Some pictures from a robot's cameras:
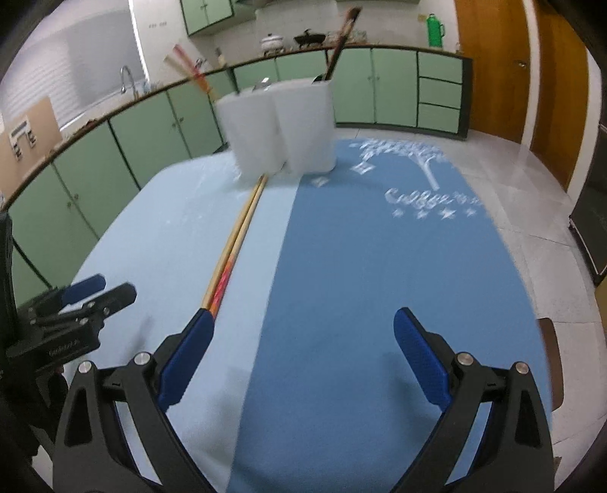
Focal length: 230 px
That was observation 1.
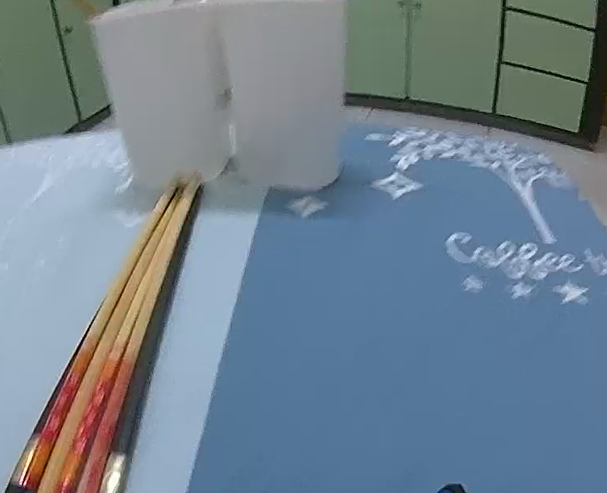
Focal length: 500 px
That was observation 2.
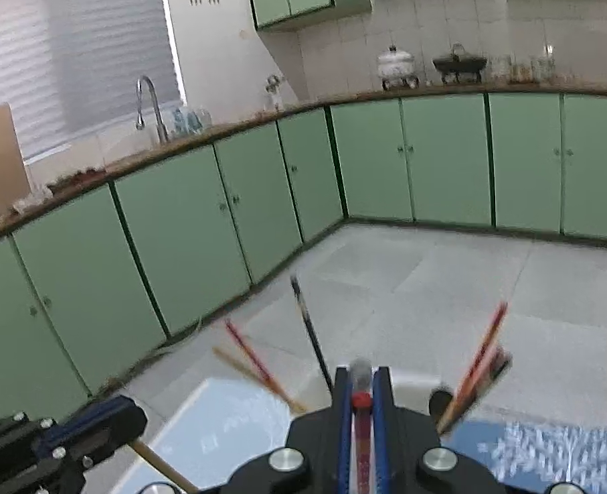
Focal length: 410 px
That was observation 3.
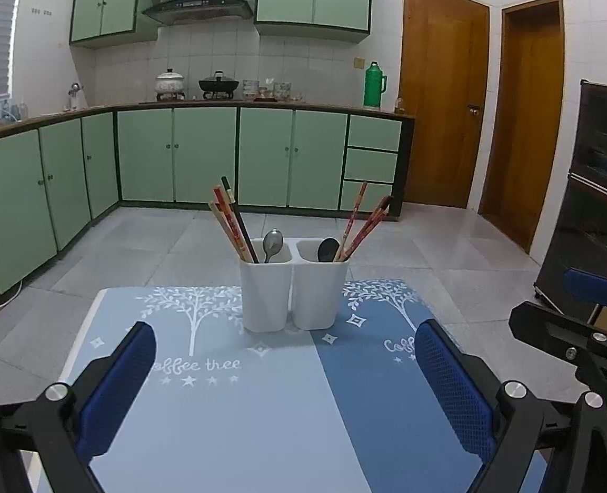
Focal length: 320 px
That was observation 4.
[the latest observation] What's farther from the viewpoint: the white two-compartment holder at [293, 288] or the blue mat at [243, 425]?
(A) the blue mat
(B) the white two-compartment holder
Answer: B
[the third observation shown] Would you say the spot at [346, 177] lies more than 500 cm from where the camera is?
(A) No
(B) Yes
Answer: A
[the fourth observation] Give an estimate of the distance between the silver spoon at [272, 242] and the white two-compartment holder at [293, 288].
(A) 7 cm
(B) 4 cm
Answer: A
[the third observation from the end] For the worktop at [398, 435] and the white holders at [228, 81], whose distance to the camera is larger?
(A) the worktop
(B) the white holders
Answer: B
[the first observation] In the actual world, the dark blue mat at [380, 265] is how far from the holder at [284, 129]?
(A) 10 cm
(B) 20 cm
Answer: B
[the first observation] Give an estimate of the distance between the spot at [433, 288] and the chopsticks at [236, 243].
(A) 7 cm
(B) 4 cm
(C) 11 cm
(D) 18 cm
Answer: D
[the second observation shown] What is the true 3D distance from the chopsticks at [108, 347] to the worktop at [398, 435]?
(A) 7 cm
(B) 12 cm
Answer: B
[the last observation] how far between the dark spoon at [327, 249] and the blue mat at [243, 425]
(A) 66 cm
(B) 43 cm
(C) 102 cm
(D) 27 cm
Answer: D
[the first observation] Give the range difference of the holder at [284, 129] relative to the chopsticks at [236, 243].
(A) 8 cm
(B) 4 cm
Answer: B
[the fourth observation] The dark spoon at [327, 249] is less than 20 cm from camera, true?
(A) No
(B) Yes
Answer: A
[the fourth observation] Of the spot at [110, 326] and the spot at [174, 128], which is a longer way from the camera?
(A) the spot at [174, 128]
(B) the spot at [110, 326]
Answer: A
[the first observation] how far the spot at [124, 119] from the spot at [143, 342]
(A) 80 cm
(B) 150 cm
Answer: B
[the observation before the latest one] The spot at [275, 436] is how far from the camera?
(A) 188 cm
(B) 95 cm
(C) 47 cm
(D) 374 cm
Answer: C
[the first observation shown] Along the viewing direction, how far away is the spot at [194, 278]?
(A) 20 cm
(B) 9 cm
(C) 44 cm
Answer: A
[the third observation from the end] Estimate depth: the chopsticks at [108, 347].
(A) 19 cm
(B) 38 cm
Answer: A
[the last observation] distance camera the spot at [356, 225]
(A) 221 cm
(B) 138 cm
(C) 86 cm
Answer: A
